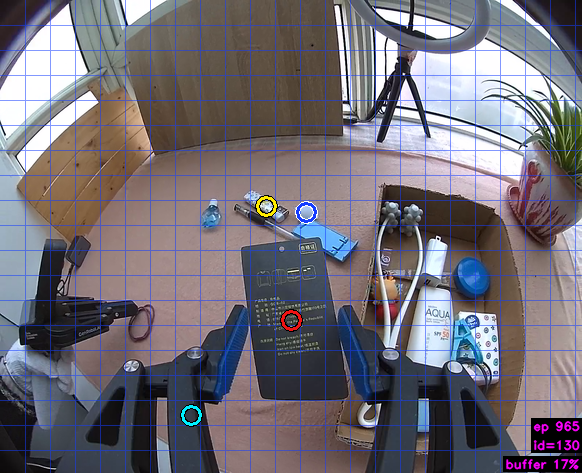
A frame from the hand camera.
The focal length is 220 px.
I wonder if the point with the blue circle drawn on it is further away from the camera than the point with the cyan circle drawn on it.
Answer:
yes
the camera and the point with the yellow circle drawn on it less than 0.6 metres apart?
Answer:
yes
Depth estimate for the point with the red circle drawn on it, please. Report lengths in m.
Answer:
About 0.121 metres.
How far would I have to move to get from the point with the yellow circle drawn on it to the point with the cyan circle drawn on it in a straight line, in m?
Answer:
The distance is about 0.296 metres.
